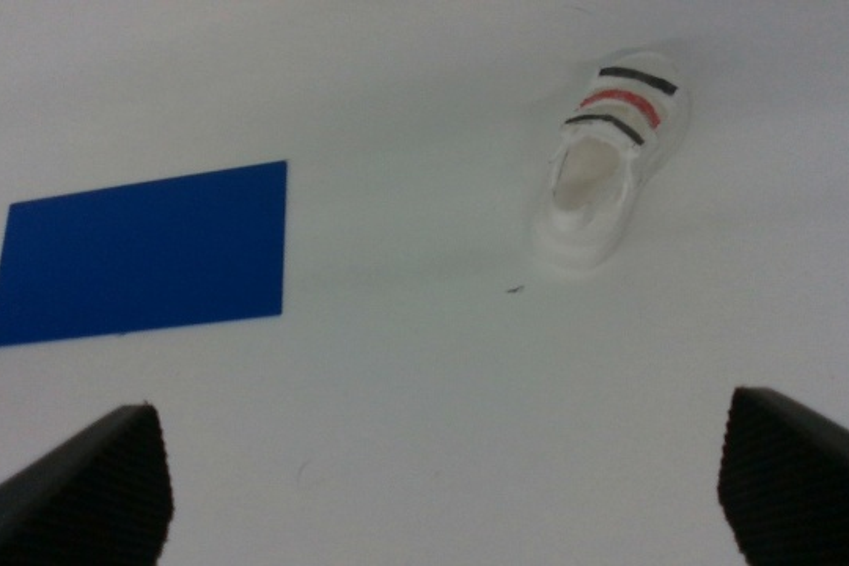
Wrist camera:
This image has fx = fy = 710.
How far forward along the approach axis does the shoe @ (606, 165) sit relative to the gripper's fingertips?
26.3 cm
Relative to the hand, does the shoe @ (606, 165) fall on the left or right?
right
